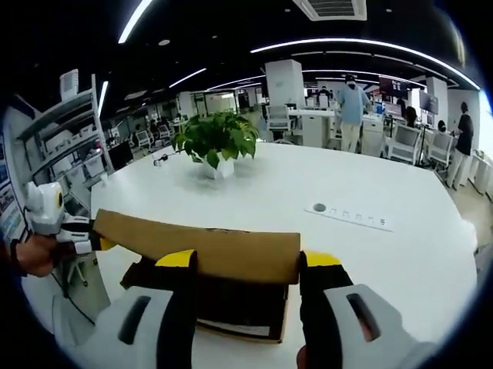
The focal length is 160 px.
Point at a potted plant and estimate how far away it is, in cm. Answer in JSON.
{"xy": [212, 140], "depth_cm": 59.5}
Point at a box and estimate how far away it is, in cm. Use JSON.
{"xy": [247, 268], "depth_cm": 10.7}
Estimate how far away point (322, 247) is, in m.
0.332
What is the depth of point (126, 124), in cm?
478.5
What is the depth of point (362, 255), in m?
0.277
